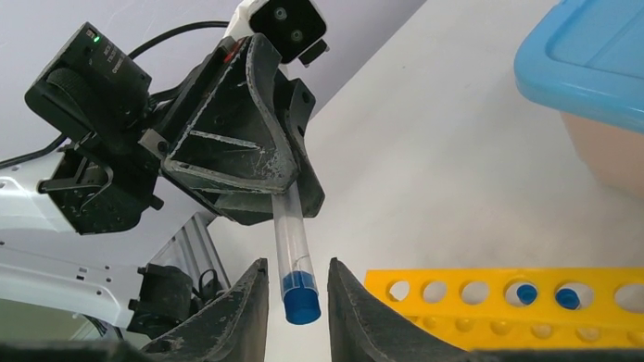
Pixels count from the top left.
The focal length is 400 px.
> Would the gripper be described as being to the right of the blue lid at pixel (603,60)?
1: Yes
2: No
2
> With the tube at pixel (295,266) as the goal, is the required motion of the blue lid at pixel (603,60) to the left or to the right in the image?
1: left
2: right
1
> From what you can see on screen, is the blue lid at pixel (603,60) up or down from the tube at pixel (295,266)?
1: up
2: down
1
